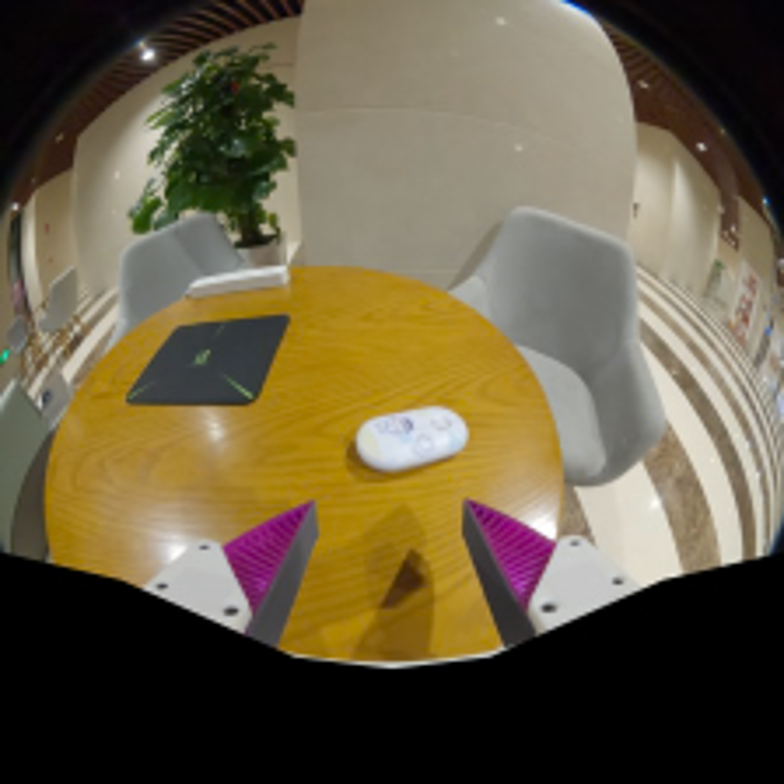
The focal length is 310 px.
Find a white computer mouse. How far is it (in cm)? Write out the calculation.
Location: (407, 439)
Opposite edges: (358, 452), (463, 425)
Size in the image = sqrt((463 - 358)^2 + (452 - 425)^2) = 108 px
True size: about 10.3 cm
Distance = focal length * true size / size in the image = 310 * 10.3 / 108 = 29.6 cm
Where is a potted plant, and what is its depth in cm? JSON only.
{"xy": [201, 166], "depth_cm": 97.7}
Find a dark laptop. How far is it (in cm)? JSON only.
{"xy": [215, 362], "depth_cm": 38.7}
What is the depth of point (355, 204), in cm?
86.9
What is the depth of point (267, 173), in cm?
106.0
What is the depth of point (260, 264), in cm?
168.0
